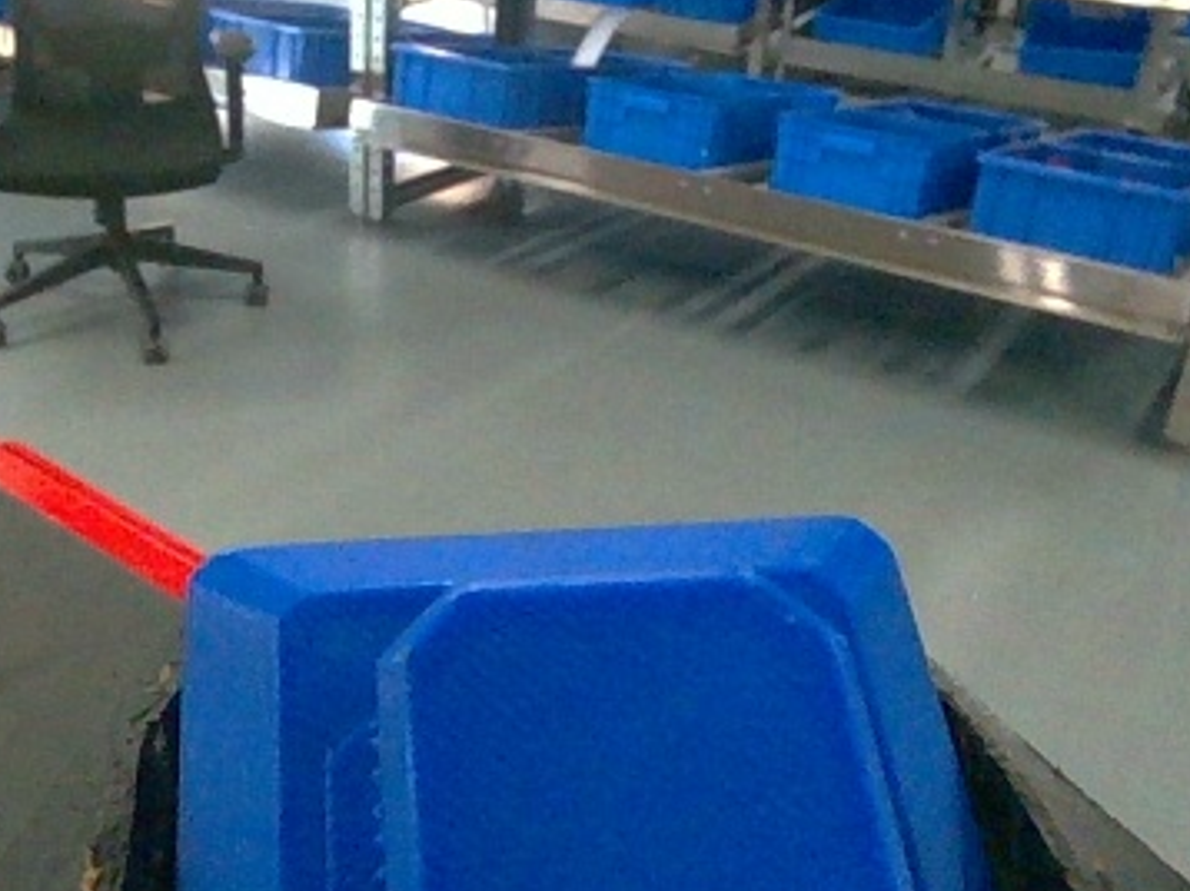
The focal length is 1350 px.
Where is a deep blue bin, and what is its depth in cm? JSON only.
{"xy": [583, 829], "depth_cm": 7.0}
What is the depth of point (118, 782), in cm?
7.4
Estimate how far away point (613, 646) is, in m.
0.076
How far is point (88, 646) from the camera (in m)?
0.619
